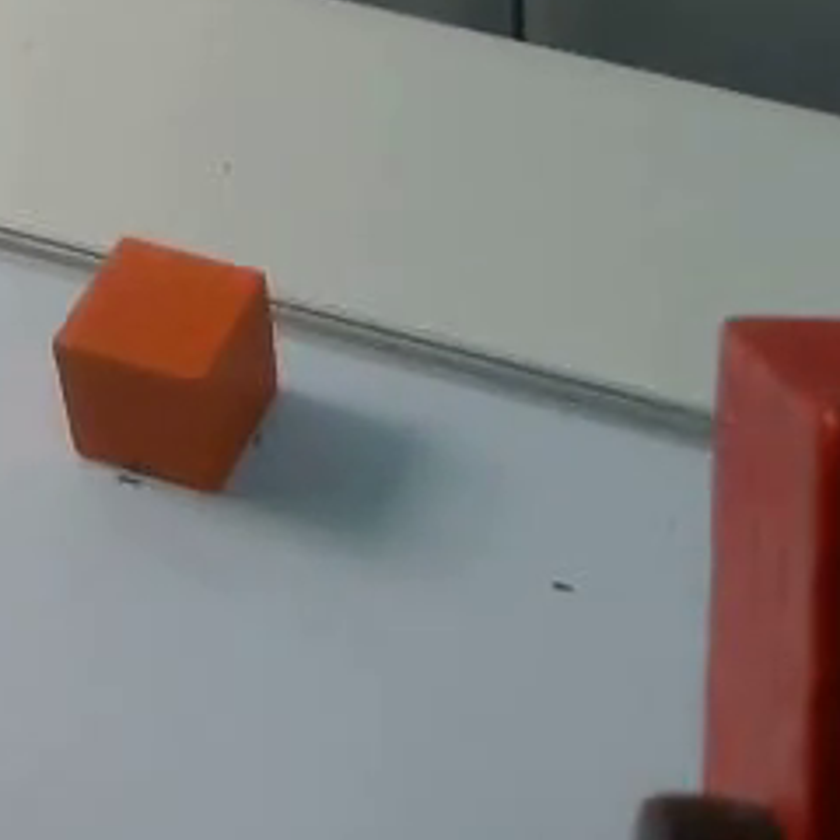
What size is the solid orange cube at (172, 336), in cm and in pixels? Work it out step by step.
Real size ≈ 6.9 cm
Opposite edges: (134, 471), (196, 256)
Size in pixels = sqrt((196 - 134)^2 + (471 - 256)^2) = 224 px
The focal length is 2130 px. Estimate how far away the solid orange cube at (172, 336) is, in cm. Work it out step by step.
Distance from the camera = focal length * real size / size in pixels = 2130 * 6.9 / 224 = 65.6 cm
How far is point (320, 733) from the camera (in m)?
0.594
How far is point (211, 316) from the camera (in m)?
0.632
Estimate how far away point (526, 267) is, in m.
0.723
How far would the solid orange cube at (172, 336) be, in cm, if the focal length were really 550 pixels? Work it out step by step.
Distance from the camera = focal length * real size / size in pixels = 550 * 6.9 / 224 = 16.9 cm
